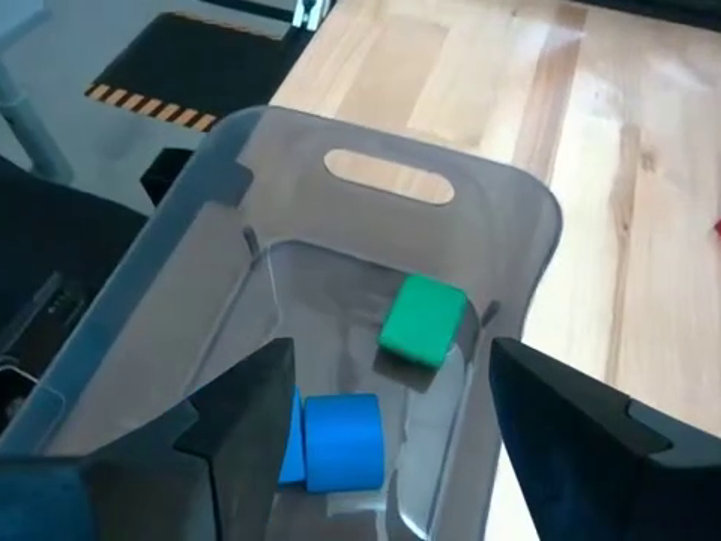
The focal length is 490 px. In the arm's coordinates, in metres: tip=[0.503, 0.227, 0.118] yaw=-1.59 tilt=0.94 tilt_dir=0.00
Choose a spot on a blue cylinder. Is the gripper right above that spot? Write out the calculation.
Blue cylinder: pixel (341, 415)
Where the gripper would land: (384, 451)
Error right in the picture: about -0.016 m
Error up in the picture: about 0.014 m
Picture right, in the arm's axes = (cos(yaw), sin(yaw)) = (cos(-1.59), sin(-1.59)) = (-0.019, -1.000)
Picture up, in the arm's axes = (-sin(yaw), cos(yaw)) = (1.000, -0.019)
Move = error right * picture right + error up * picture up = -0.016 * (-0.019, -1.000) + 0.014 * (1.000, -0.019) = (0.014, 0.016) m
Goal = tip + move = (0.503, 0.227) + (0.014, 0.016) = (0.517, 0.243) m
Length of the move = sqrt(0.014^2 + 0.016^2) = 0.021 m
Lined up (within 0.02 m)? 0.021 >= 0.02, so no
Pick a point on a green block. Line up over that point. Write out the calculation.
Green block: pixel (422, 322)
Where the gripper would land: (384, 451)
Error right in the picture: about 0.019 m
Error up in the picture: about 0.054 m
Picture right, in the arm's axes = (cos(yaw), sin(yaw)) = (cos(-1.59), sin(-1.59)) = (-0.019, -1.000)
Picture up, in the arm's axes = (-sin(yaw), cos(yaw)) = (1.000, -0.019)
Move = error right * picture right + error up * picture up = 0.019 * (-0.019, -1.000) + 0.054 * (1.000, -0.019) = (0.054, -0.020) m
Goal = tip + move = (0.503, 0.227) + (0.054, -0.020) = (0.557, 0.207) m
Length of the move = sqrt(0.054^2 + (-0.020)^2) = 0.058 m
Lined up before moving (within 0.02 m)? 0.058 >= 0.02, so no
